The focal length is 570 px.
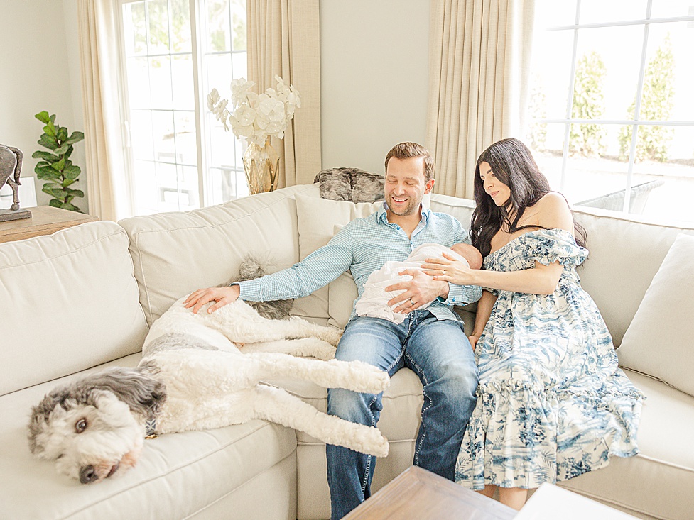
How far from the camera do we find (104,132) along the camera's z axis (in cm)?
473

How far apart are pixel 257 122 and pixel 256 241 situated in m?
0.95

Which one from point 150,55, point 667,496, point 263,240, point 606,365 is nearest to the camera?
point 667,496

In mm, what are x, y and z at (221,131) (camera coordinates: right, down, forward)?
(-912, -934, 4186)

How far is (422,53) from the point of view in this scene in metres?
2.92

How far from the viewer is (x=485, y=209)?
217cm

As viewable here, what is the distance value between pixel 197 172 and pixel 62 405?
3208mm

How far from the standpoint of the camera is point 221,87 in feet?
13.5

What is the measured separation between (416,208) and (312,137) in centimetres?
140

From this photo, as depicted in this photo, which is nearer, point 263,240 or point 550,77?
point 263,240

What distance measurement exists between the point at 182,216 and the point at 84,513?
1.22m

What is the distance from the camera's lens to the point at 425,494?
4.10 ft

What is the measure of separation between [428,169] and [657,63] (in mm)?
1161

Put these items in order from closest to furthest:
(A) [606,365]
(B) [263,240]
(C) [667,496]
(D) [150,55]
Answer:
(C) [667,496] → (A) [606,365] → (B) [263,240] → (D) [150,55]

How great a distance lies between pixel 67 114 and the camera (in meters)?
5.29

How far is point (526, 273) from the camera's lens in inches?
74.1

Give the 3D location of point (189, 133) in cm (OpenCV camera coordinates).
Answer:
(-121, -98, 443)

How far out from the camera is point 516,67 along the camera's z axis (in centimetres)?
254

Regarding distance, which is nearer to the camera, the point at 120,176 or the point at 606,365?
the point at 606,365

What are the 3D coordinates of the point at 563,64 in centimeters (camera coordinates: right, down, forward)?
(103, -93, 269)

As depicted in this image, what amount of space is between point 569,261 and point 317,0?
218 cm

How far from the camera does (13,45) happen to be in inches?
190

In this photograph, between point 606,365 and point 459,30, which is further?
point 459,30
